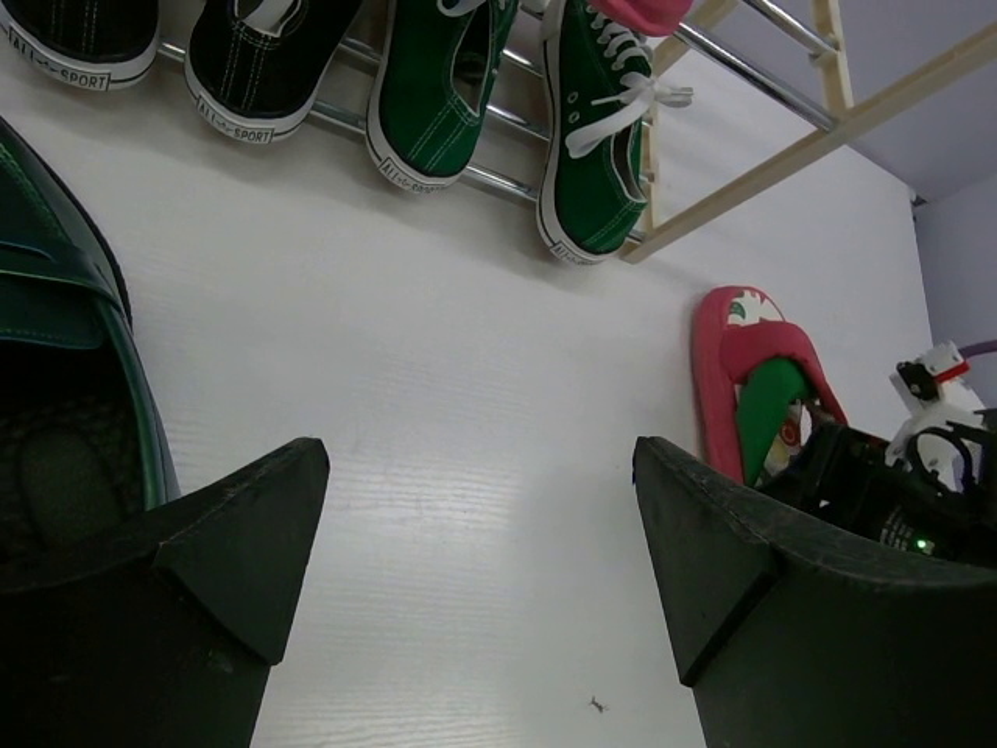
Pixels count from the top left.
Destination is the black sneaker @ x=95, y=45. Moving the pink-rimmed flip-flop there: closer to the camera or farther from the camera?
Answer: closer
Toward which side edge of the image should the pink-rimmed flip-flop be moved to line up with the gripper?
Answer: left
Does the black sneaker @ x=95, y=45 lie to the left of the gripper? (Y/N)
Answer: Y
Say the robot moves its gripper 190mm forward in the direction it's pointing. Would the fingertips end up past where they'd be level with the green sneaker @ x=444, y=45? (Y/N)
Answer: N
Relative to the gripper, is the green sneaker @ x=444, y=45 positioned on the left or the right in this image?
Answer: left
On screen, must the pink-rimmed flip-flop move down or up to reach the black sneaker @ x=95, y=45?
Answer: up
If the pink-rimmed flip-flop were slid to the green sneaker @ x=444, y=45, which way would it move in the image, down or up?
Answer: up
